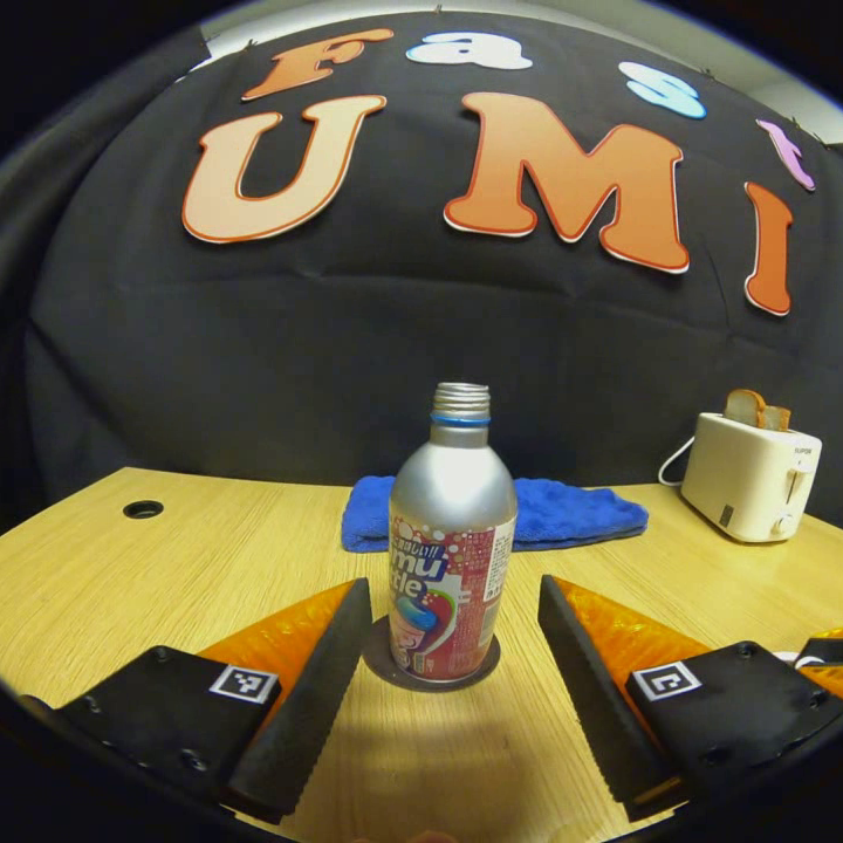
<question>Please work out how wide the bottle is.
A. 3.1 centimetres
B. 5.2 centimetres</question>
<answer>B.</answer>
<question>Which of the two, the blue cloth or the dark round coaster, is further from the camera?
A. the blue cloth
B. the dark round coaster</question>
<answer>A.</answer>
<question>Identify the one closer to the camera: the wooden counter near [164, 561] or the bottle.
A. the wooden counter
B. the bottle</question>
<answer>B.</answer>
